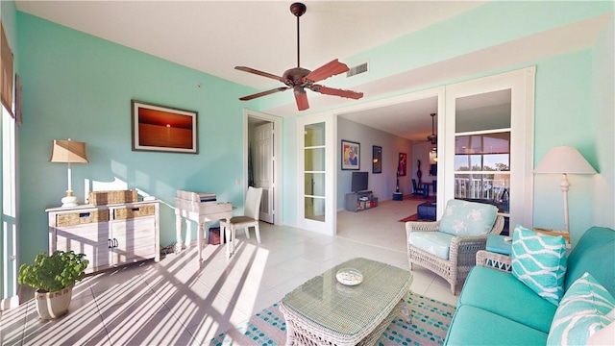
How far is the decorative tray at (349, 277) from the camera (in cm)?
170.0
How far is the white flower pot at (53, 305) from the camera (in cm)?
188.2
